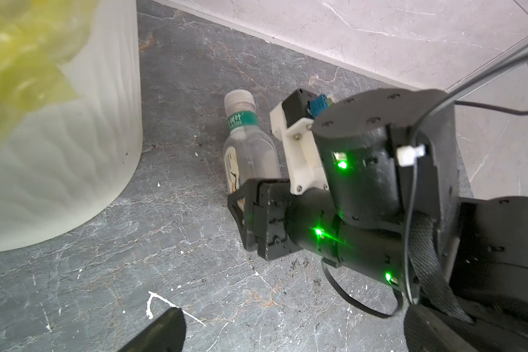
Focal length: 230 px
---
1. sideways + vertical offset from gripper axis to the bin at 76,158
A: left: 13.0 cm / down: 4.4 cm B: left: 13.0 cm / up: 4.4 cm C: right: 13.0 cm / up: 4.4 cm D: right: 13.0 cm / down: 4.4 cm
B
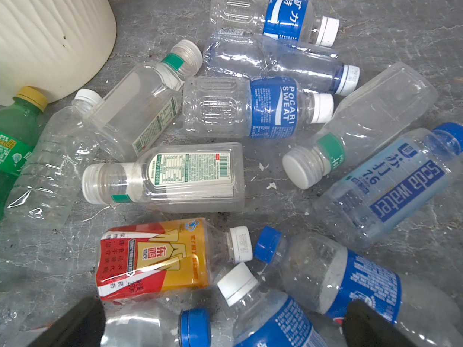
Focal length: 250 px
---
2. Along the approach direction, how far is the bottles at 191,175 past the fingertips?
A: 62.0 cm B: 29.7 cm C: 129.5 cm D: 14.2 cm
D
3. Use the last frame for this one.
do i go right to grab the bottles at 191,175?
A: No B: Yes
A
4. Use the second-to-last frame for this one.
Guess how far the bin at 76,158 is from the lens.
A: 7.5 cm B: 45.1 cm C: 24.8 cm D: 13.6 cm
D
